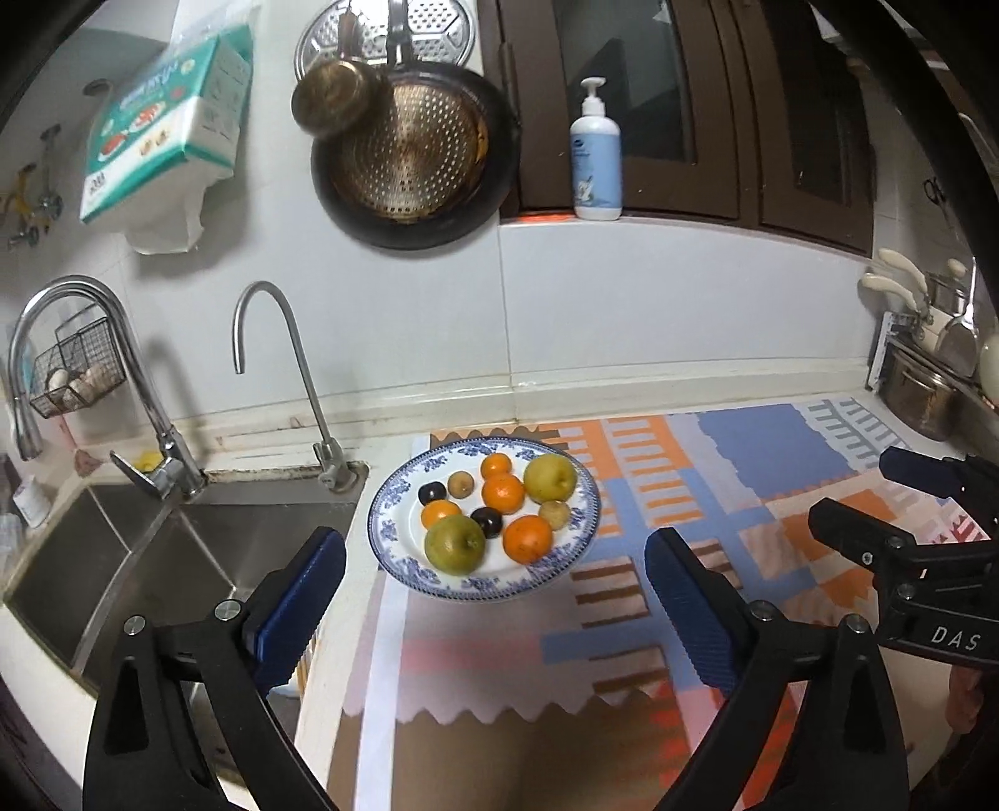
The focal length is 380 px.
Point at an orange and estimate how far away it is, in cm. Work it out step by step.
Position in the image: (529, 536)
Opposite edges: (506, 553), (549, 524)
Apparent span = sqrt((549 - 506)**2 + (553 - 524)**2) = 52 px
Real span ~ 4.1 cm
Depth = focal length * real span / apparent span = 380 * 4.1 / 52 = 30.0 cm
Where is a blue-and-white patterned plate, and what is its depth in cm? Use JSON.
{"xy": [397, 533], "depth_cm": 33.3}
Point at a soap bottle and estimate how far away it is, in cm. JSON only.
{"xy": [594, 136], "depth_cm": 33.2}
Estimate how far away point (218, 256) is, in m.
0.367
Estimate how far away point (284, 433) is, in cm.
49.4
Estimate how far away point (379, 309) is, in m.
0.429
